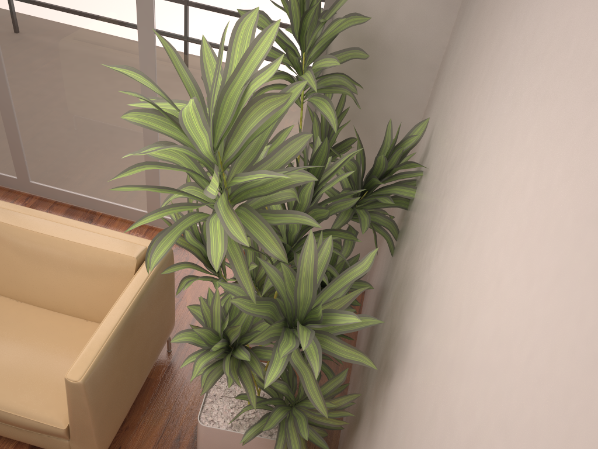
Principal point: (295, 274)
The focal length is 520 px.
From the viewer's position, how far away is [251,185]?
5.03ft

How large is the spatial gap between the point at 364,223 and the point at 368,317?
2.14 ft

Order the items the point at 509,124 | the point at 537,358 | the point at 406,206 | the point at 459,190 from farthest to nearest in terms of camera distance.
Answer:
1. the point at 406,206
2. the point at 459,190
3. the point at 509,124
4. the point at 537,358

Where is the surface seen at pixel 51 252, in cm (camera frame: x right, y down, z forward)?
(-114, -10, 242)

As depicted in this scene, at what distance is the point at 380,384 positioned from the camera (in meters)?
1.89

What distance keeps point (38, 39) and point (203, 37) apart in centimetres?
218

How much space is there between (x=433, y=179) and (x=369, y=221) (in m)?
0.43

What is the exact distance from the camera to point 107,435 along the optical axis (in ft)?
7.59

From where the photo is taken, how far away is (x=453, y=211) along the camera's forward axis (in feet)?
4.65

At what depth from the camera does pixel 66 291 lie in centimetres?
251

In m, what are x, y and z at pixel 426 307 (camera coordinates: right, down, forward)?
(0.37, 0.09, 1.44)

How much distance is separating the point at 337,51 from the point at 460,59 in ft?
1.97

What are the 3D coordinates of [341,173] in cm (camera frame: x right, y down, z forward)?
(23, -49, 249)

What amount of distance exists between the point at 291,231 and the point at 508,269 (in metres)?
1.27

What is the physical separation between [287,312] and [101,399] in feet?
3.23

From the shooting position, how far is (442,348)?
3.78 feet

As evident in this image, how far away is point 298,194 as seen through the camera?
77.5 inches

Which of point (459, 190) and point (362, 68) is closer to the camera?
point (459, 190)

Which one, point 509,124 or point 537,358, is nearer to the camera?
point 537,358

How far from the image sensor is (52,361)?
239cm

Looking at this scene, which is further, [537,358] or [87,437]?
[87,437]

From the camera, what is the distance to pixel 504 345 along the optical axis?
0.79m

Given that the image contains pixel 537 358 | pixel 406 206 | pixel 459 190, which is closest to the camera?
pixel 537 358
